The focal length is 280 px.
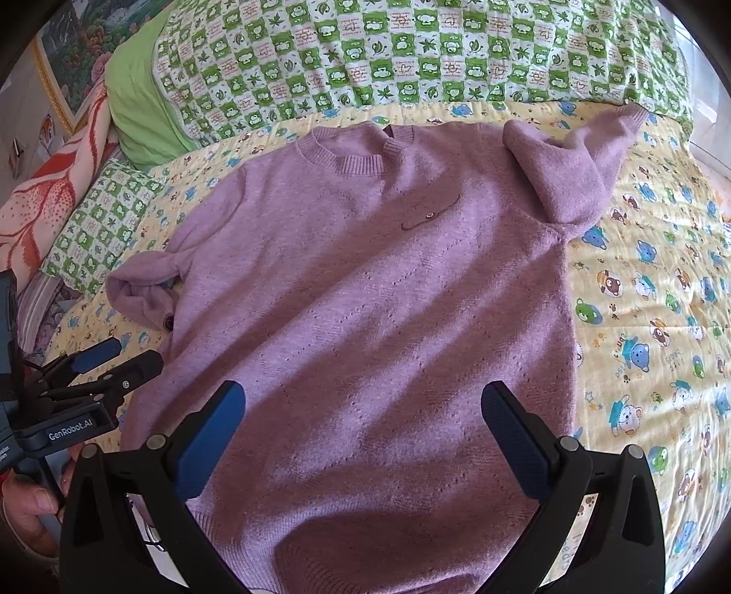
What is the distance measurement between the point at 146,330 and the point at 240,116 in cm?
44.4

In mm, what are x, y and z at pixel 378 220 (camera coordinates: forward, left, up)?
(295, -16, 87)

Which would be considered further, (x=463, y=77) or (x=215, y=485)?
(x=463, y=77)

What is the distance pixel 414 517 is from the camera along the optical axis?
0.132 metres

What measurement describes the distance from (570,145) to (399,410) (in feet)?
1.086

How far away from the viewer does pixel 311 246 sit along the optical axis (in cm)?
29.5

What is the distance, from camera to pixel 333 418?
0.182 meters

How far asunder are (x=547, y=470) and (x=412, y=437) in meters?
0.117

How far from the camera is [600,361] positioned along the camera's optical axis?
0.158 meters

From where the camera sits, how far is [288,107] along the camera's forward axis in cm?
43.2

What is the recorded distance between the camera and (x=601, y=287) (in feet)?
0.624

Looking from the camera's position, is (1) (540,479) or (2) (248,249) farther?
(2) (248,249)

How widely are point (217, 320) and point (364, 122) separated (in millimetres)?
341

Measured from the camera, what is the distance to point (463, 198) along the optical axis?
252 millimetres

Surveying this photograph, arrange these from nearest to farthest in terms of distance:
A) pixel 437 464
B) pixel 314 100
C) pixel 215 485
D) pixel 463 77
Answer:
pixel 437 464 → pixel 215 485 → pixel 463 77 → pixel 314 100

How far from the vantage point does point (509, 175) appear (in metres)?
0.257

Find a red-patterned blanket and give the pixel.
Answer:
[46,192]

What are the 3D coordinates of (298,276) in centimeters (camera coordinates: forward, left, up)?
(27.7, 6.5, 2.6)
